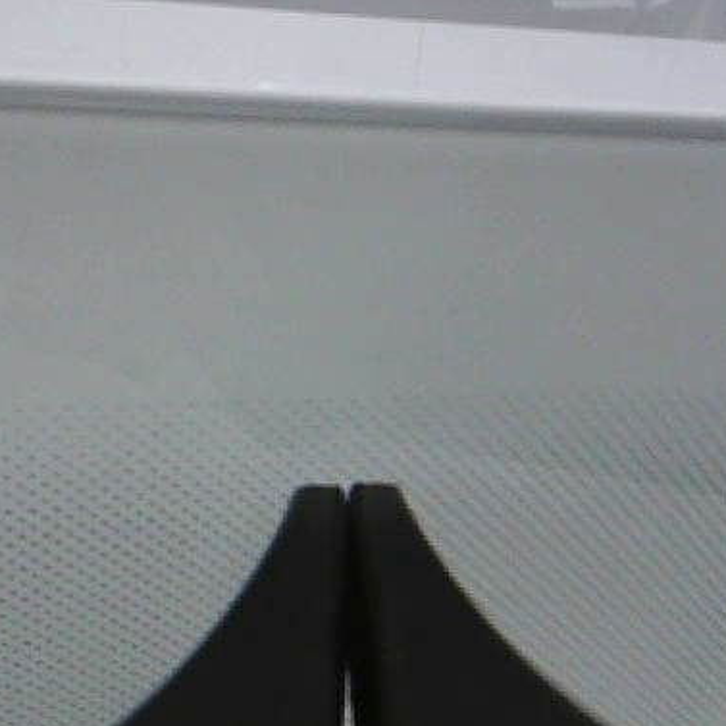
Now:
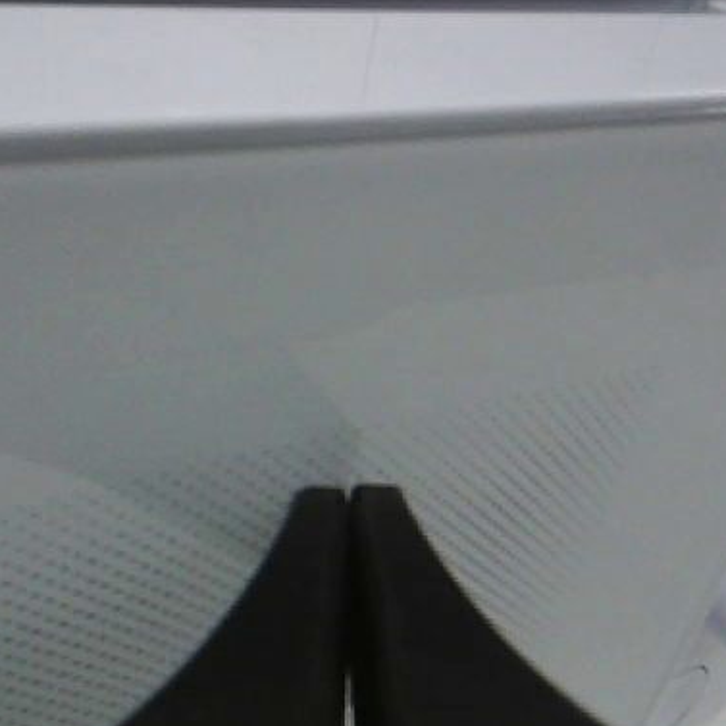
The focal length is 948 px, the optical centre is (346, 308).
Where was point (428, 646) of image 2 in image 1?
on the gripper
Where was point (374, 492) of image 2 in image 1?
on the gripper
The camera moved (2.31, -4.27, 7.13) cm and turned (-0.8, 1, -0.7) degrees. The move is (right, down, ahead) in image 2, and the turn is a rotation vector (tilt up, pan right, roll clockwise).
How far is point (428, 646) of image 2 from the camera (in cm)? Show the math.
Match in image 1: it moves with the camera, so can't triangulate
Depth by eye ≈ 8.1 cm
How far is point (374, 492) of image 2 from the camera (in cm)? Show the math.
Match in image 1: it moves with the camera, so can't triangulate
Depth by eye ≈ 11.3 cm
